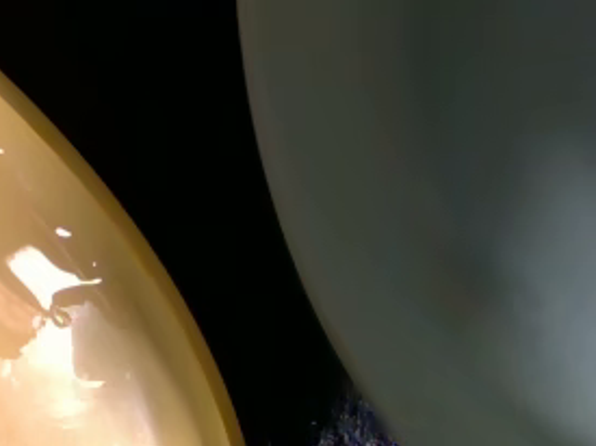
what is distance between the spot at [581, 438] and the spot at [126, 429]
(in cm) Digits only.

6.1

What's the depth to the spot at [581, 438]? (in cm) Digits only.

9.2

How far back from the lens is the spot at [488, 96]? (in cm) Digits only.

7.8

